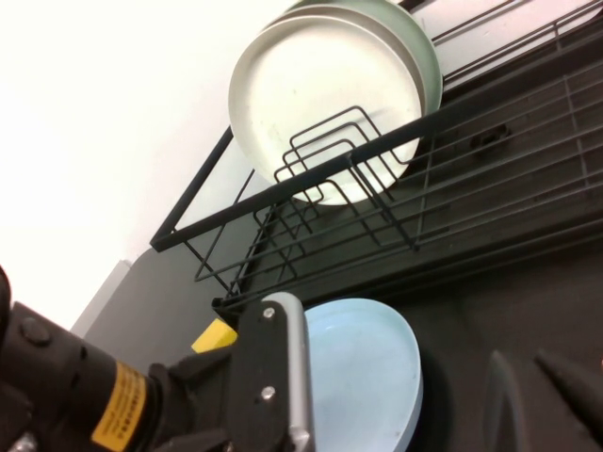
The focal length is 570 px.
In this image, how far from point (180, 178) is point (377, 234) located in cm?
43.1

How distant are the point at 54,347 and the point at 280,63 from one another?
37.3cm

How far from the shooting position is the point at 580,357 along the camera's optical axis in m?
0.341

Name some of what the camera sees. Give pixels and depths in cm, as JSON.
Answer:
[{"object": "plate", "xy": [363, 378], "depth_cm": 42.0}]

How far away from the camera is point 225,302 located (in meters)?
0.563

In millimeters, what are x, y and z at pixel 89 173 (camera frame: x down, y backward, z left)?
(-100, -892, 326)

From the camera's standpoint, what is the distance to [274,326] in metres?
0.263

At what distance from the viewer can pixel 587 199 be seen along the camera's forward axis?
0.407 meters

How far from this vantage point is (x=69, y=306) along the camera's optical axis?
102.6 cm

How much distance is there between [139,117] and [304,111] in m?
0.337

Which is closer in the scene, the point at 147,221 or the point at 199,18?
the point at 199,18

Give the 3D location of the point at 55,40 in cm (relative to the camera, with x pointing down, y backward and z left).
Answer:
(-25.8, -75.0, 31.8)

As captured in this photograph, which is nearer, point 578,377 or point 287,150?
point 578,377

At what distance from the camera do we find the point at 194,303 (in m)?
0.649

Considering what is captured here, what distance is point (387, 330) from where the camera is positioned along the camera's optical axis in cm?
43.0

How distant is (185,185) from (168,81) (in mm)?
171

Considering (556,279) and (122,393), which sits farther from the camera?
(556,279)

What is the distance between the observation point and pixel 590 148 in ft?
1.426
